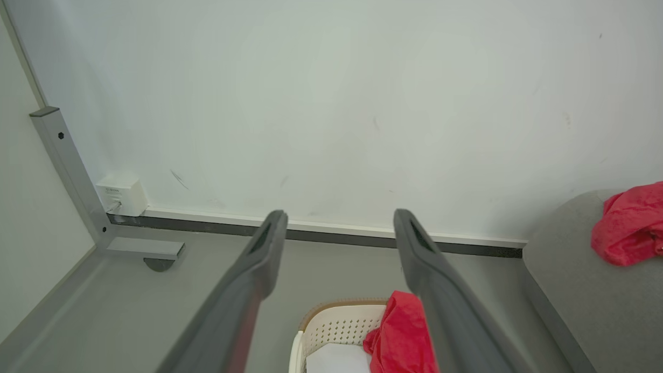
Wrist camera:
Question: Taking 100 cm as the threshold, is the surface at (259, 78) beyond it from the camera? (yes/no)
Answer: No

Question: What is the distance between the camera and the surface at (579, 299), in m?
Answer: It's about 0.476 m away.

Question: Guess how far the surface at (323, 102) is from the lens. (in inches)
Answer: Depth: 22.4 in.

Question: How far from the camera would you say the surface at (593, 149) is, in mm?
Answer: Around 611 mm.

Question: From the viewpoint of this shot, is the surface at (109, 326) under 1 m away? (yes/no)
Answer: Yes

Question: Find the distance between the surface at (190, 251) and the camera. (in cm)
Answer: The depth is 69.4 cm.

